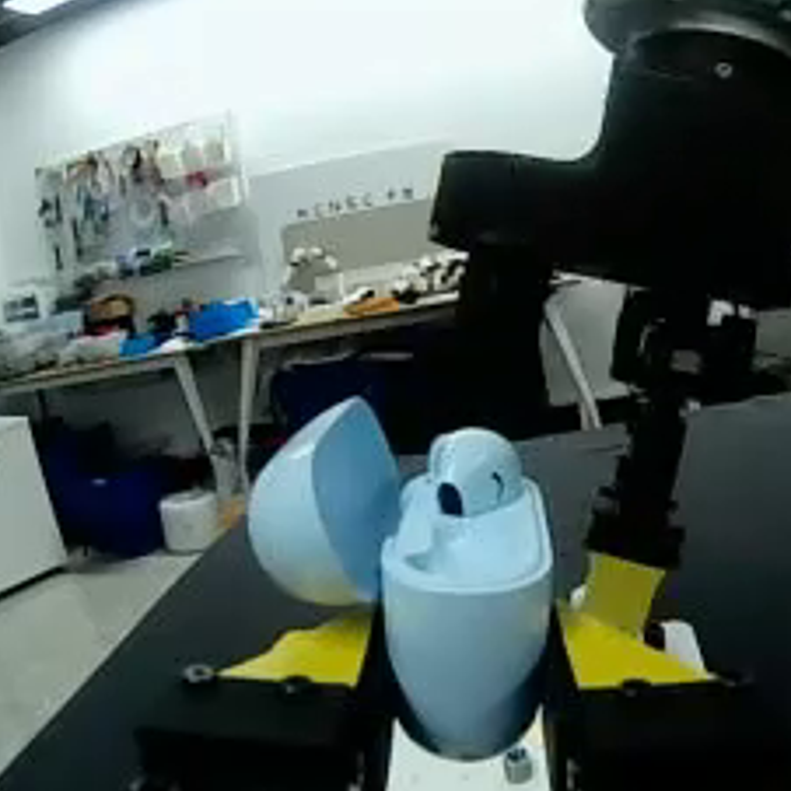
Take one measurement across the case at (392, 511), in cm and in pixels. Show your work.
Physical size: about 4.8 cm
Opposite edges: (310, 423), (537, 667)
Apparent size = sqrt((537 - 310)^2 + (667 - 423)^2) = 333 px
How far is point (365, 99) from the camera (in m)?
3.100
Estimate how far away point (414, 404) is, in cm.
226.7
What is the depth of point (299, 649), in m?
0.094
